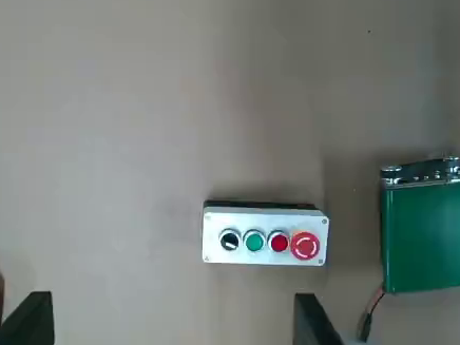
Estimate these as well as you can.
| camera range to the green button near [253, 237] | 54.8 centimetres. |
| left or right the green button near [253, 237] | Right. |
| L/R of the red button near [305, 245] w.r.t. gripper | Right. |
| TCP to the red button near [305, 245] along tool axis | 37.5 centimetres. |
